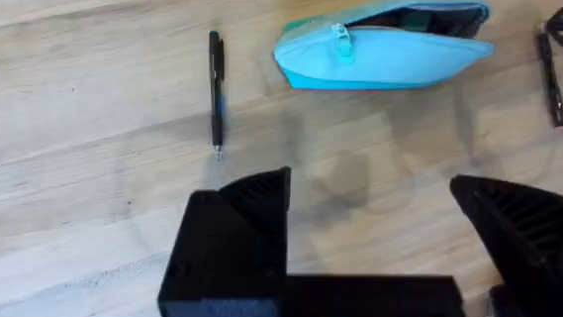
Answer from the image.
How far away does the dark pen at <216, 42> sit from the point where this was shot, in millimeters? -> ~404 millimeters
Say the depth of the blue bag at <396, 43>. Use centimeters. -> ~36.0 centimeters
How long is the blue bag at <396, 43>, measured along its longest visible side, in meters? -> ~0.212 meters
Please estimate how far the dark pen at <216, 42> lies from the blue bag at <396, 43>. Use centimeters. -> ~19.5 centimeters
